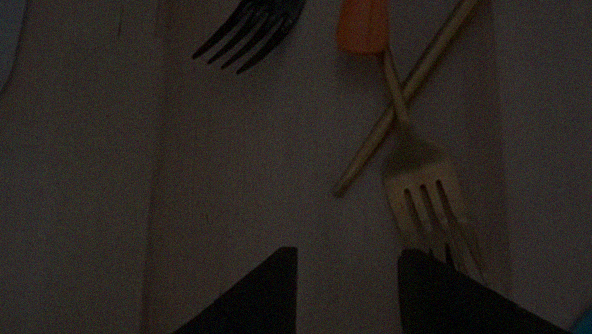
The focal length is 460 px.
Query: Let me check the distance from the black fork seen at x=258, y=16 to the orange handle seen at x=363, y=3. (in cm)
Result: I get 4.5 centimeters.
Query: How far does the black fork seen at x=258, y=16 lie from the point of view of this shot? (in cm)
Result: It's about 19.7 centimeters away.
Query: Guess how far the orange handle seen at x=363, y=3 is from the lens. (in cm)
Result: It's about 17.9 centimeters away.
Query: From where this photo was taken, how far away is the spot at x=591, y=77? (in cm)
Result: Roughly 17.9 centimeters.
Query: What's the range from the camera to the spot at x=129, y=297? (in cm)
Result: 17.8 centimeters, roughly.
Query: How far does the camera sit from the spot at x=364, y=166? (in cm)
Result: It's roughly 18.0 centimeters from the lens.
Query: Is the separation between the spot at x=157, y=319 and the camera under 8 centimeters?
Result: no
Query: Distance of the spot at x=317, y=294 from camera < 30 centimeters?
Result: yes
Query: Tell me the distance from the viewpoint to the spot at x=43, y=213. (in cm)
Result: I'd estimate 19.0 centimeters.
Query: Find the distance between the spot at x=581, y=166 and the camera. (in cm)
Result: 17.1 centimeters.
